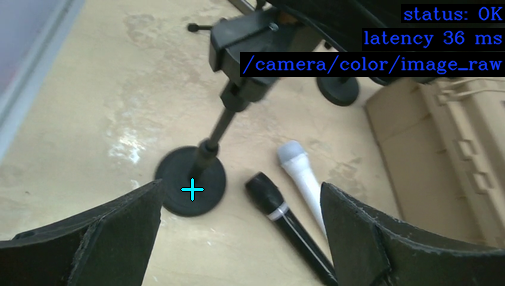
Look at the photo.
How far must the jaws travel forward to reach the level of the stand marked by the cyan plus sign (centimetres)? 12.5
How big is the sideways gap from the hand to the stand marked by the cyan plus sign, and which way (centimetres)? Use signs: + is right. -8.8
